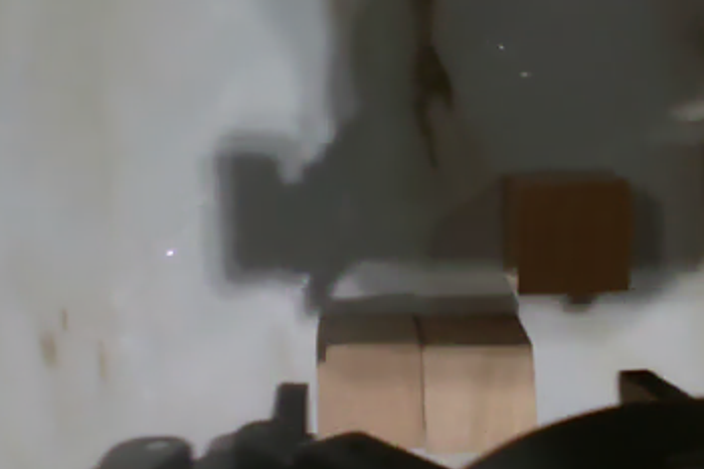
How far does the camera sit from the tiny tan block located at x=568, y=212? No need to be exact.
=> ~24 centimeters
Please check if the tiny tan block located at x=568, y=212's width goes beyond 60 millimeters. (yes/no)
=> No
